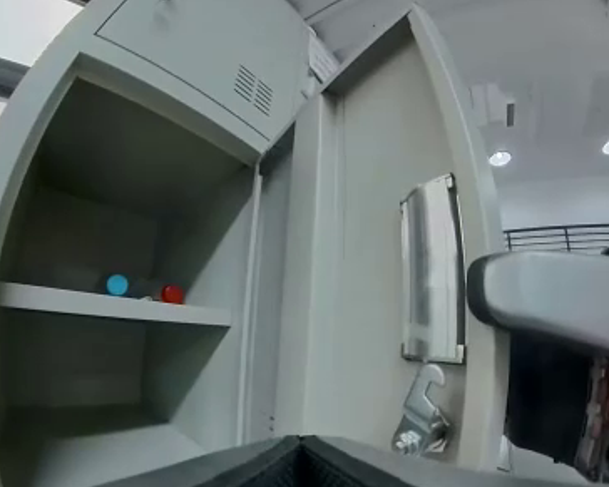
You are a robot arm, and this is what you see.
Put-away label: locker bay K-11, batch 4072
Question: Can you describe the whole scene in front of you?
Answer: I'm looking up at a pale grey metal locker with its door swung open. Inside, a small blue item and a small red item sit on a shelf, and the lower space looks empty. Ceiling lights and a dark railing are visible in the background on the right.

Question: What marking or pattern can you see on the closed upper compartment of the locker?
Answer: It has two groups of short parallel vent slots.

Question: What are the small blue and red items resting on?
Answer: A shelf inside a metal locker

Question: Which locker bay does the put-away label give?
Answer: The label gives locker bay K-11.

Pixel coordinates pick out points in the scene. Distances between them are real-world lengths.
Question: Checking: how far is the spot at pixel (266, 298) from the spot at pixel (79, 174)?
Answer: The distance is about 17.3 inches.

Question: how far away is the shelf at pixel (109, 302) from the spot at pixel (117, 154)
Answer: Somewhere around 10.4 inches.

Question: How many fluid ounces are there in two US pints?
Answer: There are 32 US fluid ounces in two US pints.

